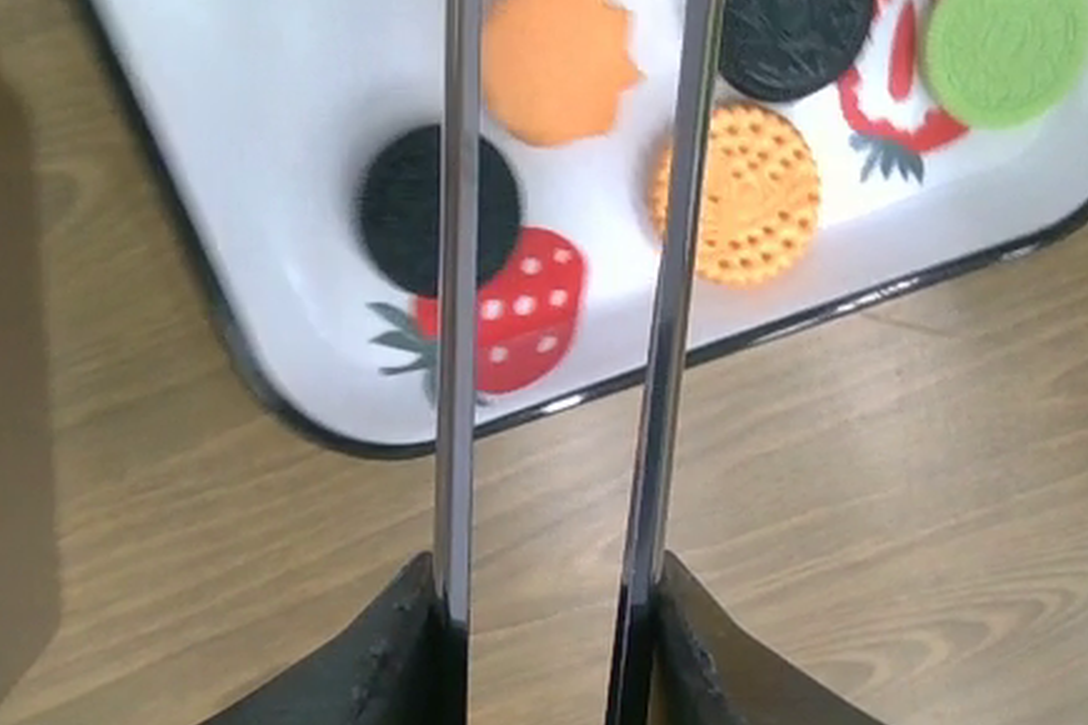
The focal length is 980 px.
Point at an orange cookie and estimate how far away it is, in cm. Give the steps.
Location: (761, 181)
Edge pixels: (751, 284), (770, 112)
Span in pixels = √((770 − 751)² + (284 − 112)²) = 173 px
True span ≈ 4.6 cm
Distance from the camera = focal length × true span ÷ span in pixels = 980 × 4.6 ÷ 173 = 26.1 cm
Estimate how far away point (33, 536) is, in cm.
28.1
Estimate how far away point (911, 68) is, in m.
0.270
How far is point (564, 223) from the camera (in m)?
0.277
